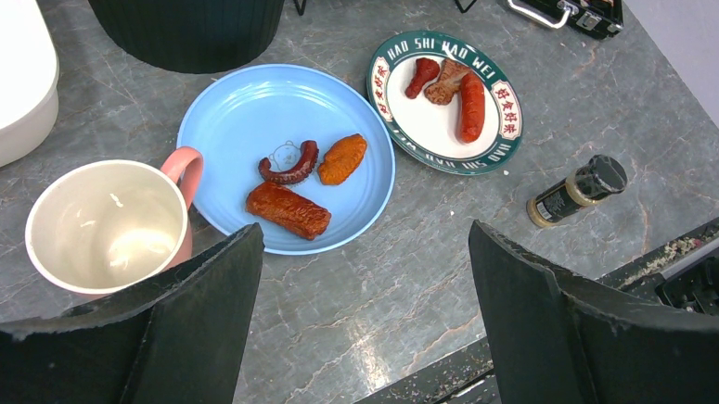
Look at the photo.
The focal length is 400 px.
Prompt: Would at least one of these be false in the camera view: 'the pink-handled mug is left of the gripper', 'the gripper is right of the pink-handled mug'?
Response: no

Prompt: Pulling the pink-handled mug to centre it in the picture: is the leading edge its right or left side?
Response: right

